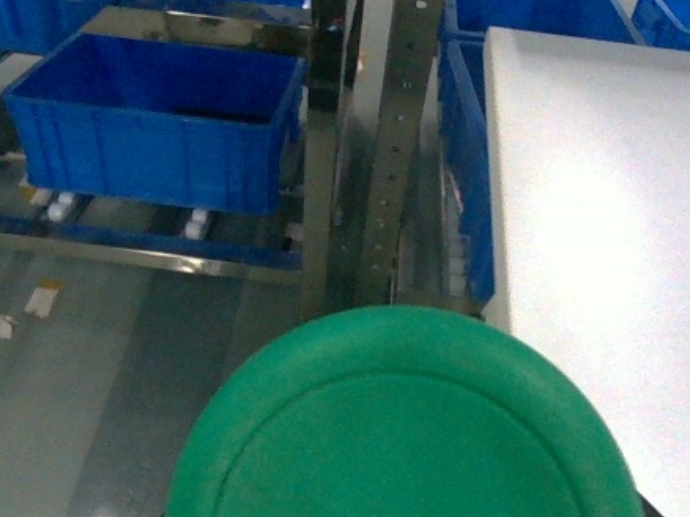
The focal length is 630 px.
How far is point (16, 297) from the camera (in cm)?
125.1
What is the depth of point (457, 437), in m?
0.06
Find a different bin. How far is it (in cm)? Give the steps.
Location: (204, 137)
Edges: (7, 103), (286, 137)
Size in pixels = √((286 - 7)² + (137 - 103)²) = 281 px
True size ≈ 43.6 cm
Depth = focal length × true size / size in pixels = 630 × 43.6 / 281 = 97.8 cm
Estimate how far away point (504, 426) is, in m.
0.06
